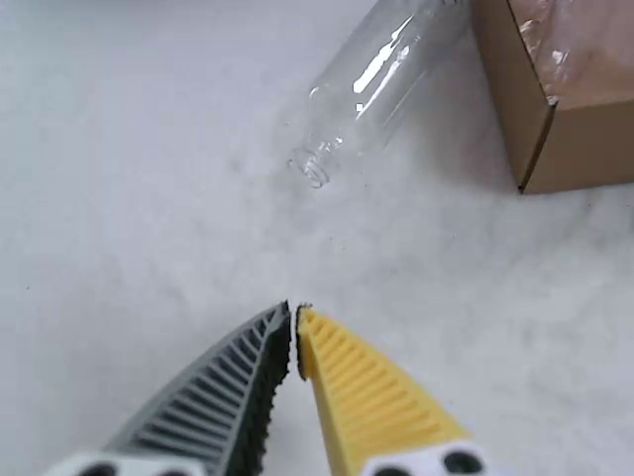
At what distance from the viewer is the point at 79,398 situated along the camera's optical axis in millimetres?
189

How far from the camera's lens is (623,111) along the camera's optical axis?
0.474ft

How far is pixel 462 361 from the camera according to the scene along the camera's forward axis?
17.0cm

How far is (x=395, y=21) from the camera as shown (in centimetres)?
25.4

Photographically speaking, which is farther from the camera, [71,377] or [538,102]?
[71,377]

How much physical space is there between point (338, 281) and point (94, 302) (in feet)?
0.378

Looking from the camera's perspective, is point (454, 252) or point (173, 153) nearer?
point (454, 252)

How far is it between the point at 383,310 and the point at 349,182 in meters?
0.066

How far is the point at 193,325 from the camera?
0.642 feet

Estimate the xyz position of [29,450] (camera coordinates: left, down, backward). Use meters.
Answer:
(0.118, 0.086, -0.181)

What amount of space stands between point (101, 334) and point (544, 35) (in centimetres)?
21.7

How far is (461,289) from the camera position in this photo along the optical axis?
18.3 centimetres

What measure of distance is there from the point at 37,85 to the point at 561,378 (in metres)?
0.333

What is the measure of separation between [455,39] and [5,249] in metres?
0.265

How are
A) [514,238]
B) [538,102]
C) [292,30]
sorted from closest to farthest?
[538,102]
[514,238]
[292,30]

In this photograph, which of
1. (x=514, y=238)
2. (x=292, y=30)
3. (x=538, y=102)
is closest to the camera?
(x=538, y=102)

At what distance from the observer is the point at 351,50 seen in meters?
0.252

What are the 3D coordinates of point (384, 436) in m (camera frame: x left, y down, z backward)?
(-0.013, 0.038, -0.085)

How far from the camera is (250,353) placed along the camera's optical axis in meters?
0.109

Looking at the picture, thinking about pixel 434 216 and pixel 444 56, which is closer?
pixel 434 216

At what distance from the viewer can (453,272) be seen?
0.613 ft

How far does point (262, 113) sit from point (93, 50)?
0.136 metres

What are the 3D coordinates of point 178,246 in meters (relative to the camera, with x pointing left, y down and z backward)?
(0.068, 0.004, -0.217)
